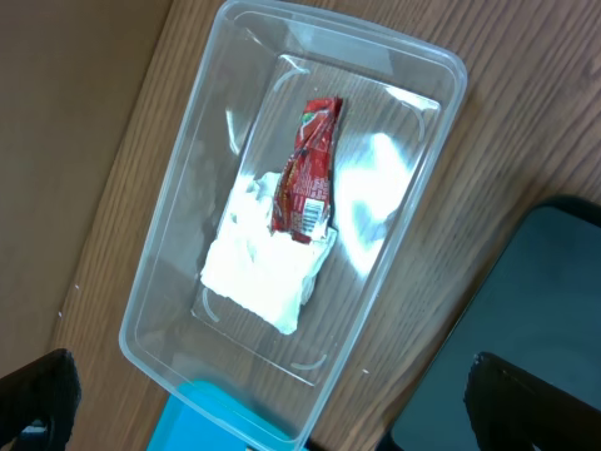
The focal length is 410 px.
Should the red wrapper go left or right, in this view, to end up in line with the gripper?
left
i want the white napkin at (262, 267) where the red wrapper at (301, 214) is. how far left/right, up/down and forward/back in camera terms?
right by 35 millimeters / up by 50 millimeters / back by 33 millimeters
